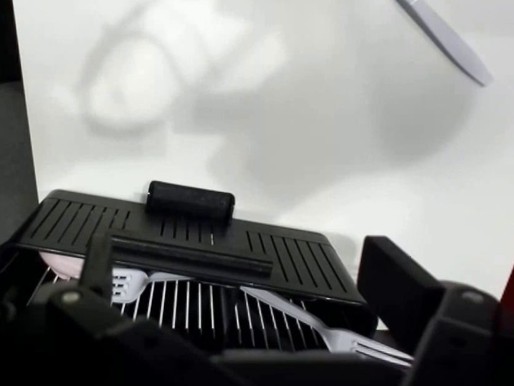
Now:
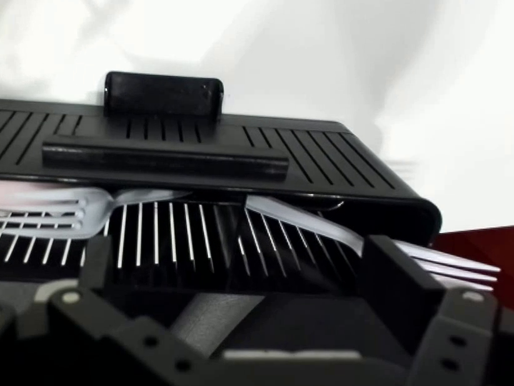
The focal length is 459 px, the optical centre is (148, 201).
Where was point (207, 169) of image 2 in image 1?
[215, 263]
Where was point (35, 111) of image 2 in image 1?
[97, 204]
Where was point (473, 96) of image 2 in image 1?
[426, 225]
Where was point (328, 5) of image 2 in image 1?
[315, 151]
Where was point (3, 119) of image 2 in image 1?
[74, 209]
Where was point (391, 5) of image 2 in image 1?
[362, 155]
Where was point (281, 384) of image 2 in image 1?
on the gripper
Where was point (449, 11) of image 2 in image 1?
[405, 164]
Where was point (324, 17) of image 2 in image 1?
[312, 158]
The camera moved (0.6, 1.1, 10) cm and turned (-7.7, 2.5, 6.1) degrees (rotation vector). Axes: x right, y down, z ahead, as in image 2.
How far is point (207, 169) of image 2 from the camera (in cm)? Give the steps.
Same point in image 1: (215, 263)
Lens distortion: small
With the camera's turn undone = (215, 263) rotated by (7.7, -2.5, -6.1) degrees = (197, 195)
Disparity in y = 195 - 169 = 26 px
Pixels from centre = 195 - 201 = -6 px
Depth = (focal length * move down - pixels from centre * move ahead) / disparity = (459 * 1.1 - (-6) * 10) / 26 = (504.9 - (-60)) / 26 = 564.9 / 26 = 21.7 cm
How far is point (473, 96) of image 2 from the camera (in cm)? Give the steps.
Same point in image 1: (426, 225)
Lens distortion: small
With the camera's turn undone = (426, 225) rotated by (7.7, -2.5, -6.1) degrees = (399, 135)
Disparity in x = 399 - 473 = -74 px
Pixels from centre = 399 - 148 = 251 px
Depth = (focal length * move right - pixels from centre * move ahead) / disparity = (459 * 0.6 - 251 * 10) / (-74) = (275.4 - 2510) / (-74) = -2234.6 / (-74) = 30.2 cm
